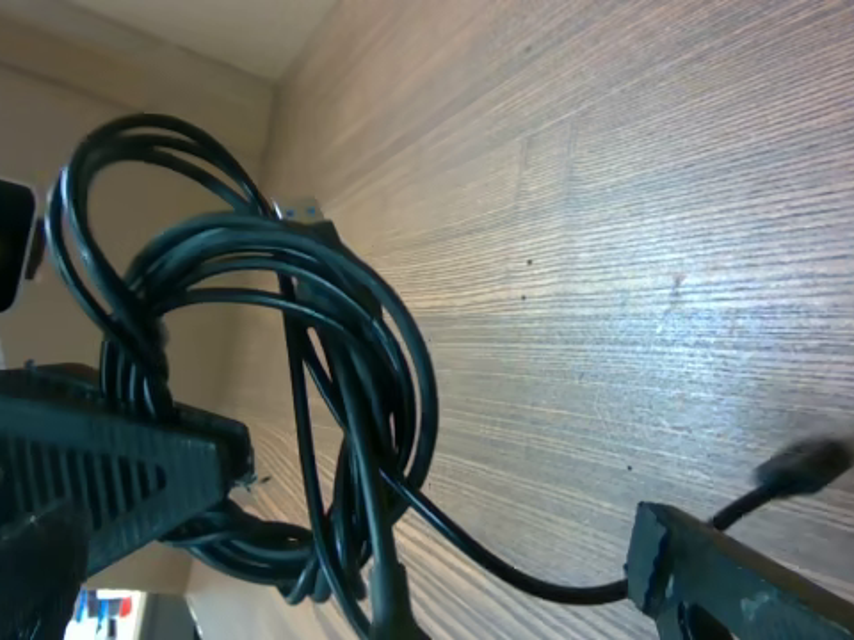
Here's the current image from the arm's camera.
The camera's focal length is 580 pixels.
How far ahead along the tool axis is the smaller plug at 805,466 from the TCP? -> 69mm.
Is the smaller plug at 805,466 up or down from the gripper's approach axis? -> Down.
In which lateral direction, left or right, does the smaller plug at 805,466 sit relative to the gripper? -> Right.
